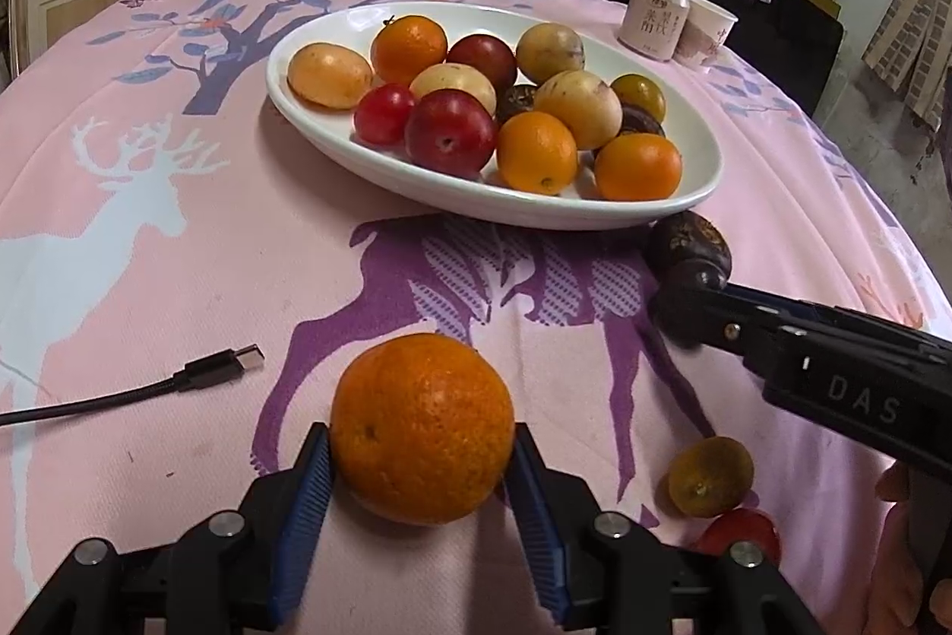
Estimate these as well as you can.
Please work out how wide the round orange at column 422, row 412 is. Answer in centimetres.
about 4.2cm

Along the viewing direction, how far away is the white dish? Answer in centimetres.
about 26.4cm

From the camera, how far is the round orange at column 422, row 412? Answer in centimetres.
about 9.3cm

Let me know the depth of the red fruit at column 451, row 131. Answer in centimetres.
about 17.2cm

